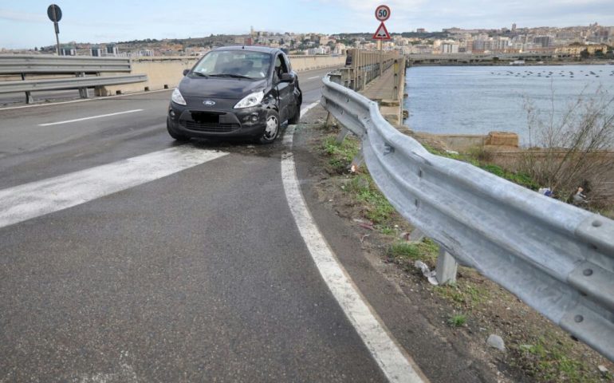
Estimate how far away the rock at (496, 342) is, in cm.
277.5
